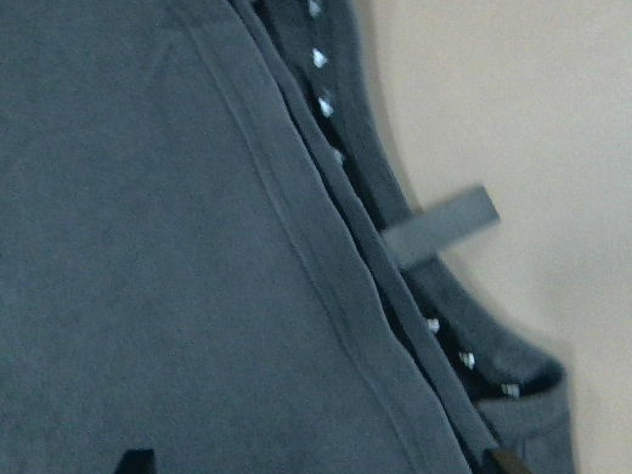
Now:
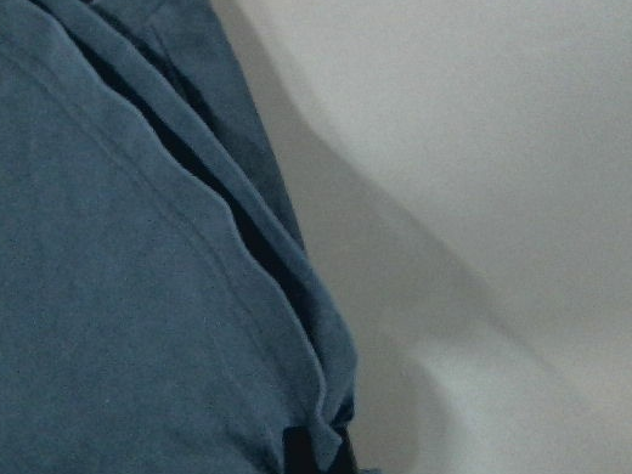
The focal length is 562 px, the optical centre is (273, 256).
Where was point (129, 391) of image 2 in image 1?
out of view
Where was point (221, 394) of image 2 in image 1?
out of view
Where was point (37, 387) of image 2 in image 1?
out of view
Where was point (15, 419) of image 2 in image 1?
out of view
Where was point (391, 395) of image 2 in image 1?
out of view
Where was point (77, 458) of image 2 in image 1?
out of view
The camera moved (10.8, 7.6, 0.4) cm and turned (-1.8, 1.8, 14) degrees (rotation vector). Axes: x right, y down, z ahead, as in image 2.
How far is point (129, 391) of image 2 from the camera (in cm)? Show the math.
In image 1: out of view, so can't triangulate
Depth by eye ~ 19.6 cm
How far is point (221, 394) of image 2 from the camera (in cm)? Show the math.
In image 1: out of view, so can't triangulate
Depth by eye ~ 18.4 cm
